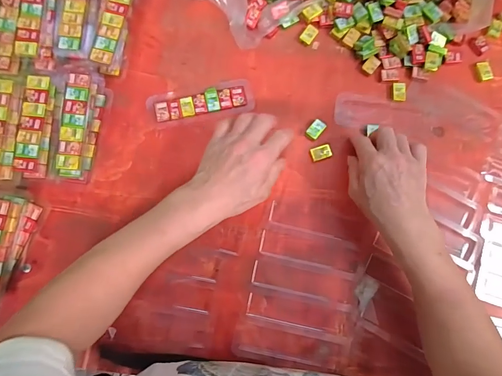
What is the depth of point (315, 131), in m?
0.427
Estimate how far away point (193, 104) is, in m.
0.424
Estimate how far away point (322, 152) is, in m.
0.423
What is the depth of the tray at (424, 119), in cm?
43.9
